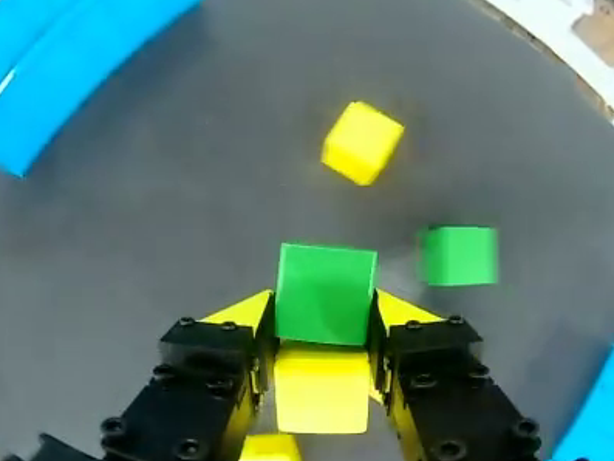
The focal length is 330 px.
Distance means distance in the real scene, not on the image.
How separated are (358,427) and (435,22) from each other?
10.54 inches

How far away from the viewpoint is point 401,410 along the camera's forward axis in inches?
2.69

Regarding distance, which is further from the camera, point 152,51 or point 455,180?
point 152,51

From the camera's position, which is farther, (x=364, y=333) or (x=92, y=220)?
(x=92, y=220)

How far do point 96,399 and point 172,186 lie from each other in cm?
15.9

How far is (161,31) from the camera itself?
20.8 centimetres

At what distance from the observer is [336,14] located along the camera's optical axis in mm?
206

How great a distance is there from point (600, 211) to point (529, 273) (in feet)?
0.301

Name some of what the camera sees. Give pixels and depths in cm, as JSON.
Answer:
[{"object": "loose yellow cube", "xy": [364, 140], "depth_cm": 16.0}, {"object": "green cube", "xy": [325, 288], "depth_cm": 10.6}]

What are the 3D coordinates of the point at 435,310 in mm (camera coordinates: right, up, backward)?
(71, -47, -172)

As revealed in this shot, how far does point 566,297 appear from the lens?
6.60 inches

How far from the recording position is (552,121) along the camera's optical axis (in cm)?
18.8

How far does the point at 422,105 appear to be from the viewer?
192 mm

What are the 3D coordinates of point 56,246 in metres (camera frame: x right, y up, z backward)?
(-0.178, -0.020, -0.183)

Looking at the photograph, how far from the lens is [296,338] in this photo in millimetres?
103

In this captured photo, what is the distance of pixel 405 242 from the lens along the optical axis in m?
0.178

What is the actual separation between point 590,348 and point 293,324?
0.222 metres

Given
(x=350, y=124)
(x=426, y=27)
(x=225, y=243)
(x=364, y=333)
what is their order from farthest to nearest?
(x=426, y=27) → (x=225, y=243) → (x=350, y=124) → (x=364, y=333)
